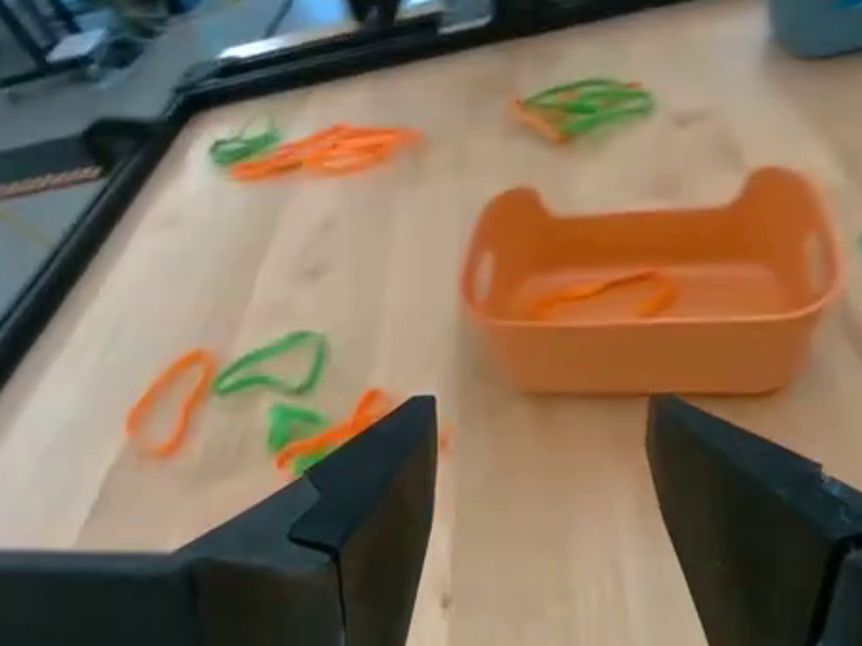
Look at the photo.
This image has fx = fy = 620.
1. What's the remaining forward stroke to the orange basket seen at (650, 289)?
A) 0.213 metres
B) 0.299 metres
A
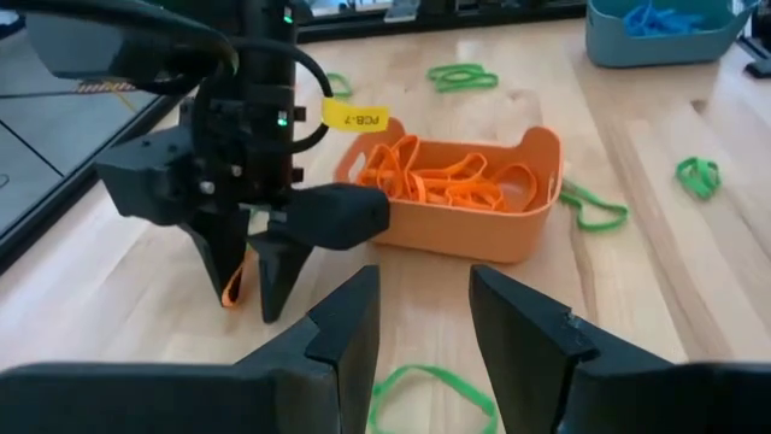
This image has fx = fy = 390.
2. What's the remaining forward stroke to the orange basket seen at (464, 223)?
A) 0.049 metres
B) 0.082 metres
C) 0.139 metres
D) 0.029 metres
C
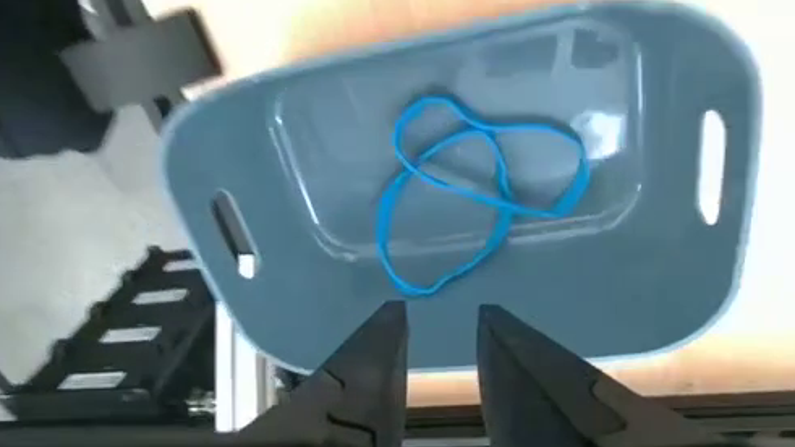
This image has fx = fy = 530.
3. What's the remaining forward stroke to the teal basket seen at (654, 311)?
A) 0.050 metres
B) 0.030 metres
C) 0.083 metres
A
